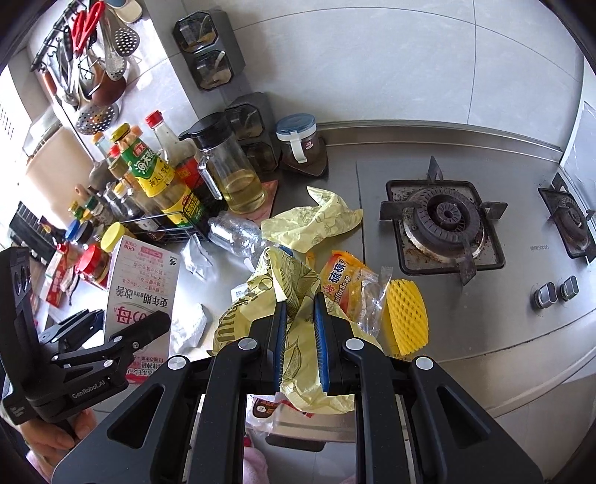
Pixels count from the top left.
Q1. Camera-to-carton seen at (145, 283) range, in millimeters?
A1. Around 147 millimetres

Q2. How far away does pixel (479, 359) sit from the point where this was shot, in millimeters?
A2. Around 204 millimetres

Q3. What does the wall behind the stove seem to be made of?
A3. It seems to be made of large, pale grey tiles.

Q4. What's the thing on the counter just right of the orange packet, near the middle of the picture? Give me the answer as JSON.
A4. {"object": "yellow sponge-like pad with a bumpy texture"}

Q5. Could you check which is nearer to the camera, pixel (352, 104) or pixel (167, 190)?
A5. Pixel (167, 190)

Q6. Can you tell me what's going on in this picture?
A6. Black gripper jaws reach toward a crumpled yellowish wrapper on a cluttered kitchen counter, with bottles and jars to the left, a gas stove to the right, and a second gripper held by a hand next to a white box.

